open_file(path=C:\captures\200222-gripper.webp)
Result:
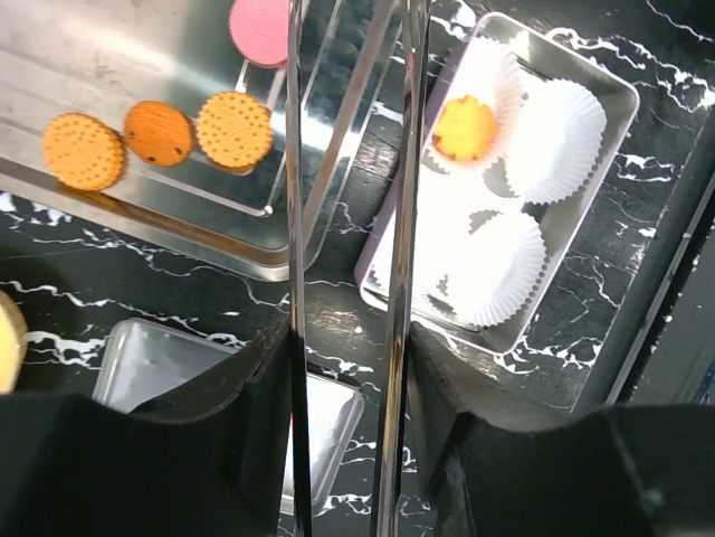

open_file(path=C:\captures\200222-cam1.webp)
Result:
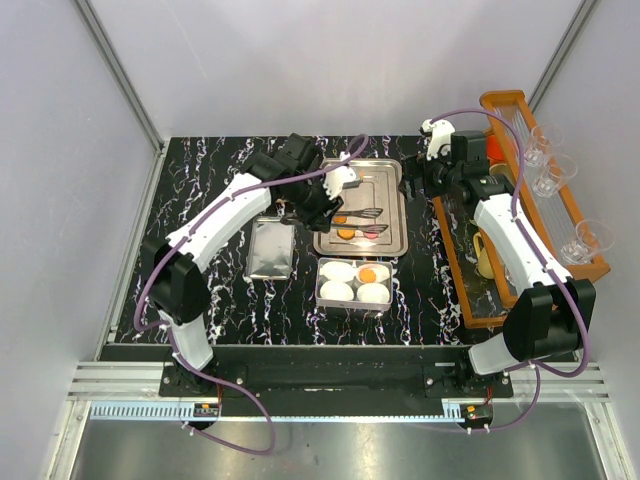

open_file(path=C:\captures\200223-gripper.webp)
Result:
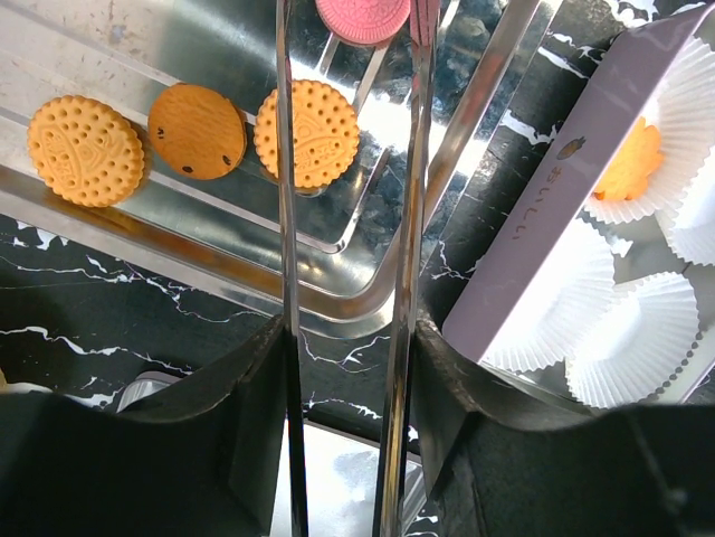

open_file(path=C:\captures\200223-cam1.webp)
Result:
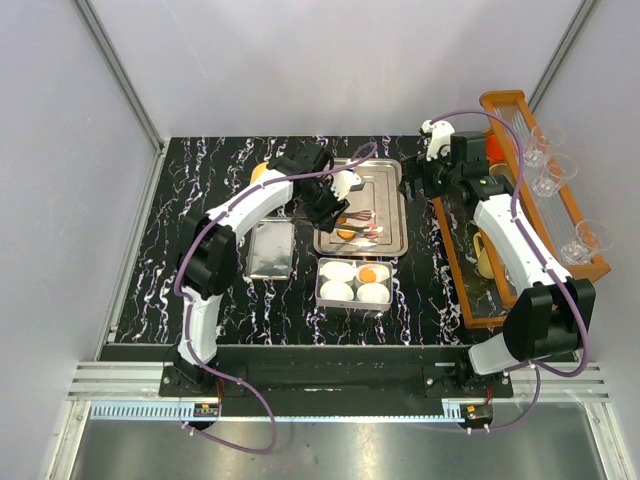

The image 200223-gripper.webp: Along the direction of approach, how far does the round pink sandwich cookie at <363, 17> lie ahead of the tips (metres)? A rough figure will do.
0.13

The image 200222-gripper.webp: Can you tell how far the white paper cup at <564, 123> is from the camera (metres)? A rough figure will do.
0.29

